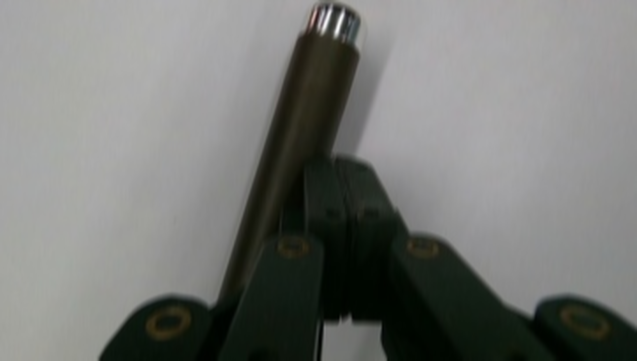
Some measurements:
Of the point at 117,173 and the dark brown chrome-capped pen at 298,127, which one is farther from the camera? the point at 117,173
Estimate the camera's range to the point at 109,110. around 12.5cm
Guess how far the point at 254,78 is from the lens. around 12.2cm
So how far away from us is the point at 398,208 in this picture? around 11.3cm
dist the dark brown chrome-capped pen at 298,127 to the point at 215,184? around 4.4cm
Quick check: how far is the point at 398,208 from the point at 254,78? around 6.1cm
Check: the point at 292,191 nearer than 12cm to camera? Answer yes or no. yes
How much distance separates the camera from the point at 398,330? around 7.1cm
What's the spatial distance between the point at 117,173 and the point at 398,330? around 10.0cm
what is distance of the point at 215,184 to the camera around 11.9cm
